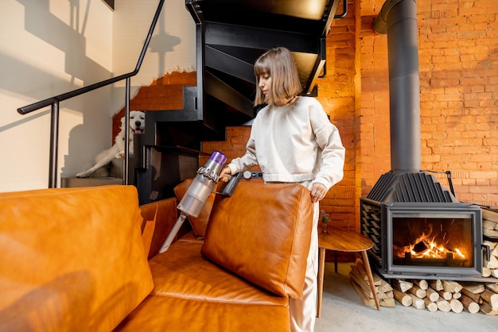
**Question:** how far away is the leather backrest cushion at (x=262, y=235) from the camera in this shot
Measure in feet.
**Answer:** It's roughly 4.1 ft from the lens.

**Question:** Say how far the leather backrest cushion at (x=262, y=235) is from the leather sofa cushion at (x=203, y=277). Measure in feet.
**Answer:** Best guess: 1.2 ft.

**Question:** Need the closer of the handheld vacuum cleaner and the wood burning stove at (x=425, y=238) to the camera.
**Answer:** The closer one is the handheld vacuum cleaner.

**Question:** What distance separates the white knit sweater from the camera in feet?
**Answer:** About 4.8 ft.

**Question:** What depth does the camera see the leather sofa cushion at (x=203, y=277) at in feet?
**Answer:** It's 4.3 ft away.

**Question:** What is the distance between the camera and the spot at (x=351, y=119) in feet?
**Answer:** Close to 9.7 ft.

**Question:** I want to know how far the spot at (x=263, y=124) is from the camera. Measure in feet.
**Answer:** It's roughly 5.3 ft from the lens.

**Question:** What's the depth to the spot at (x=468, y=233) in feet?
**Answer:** About 6.6 ft from the camera.

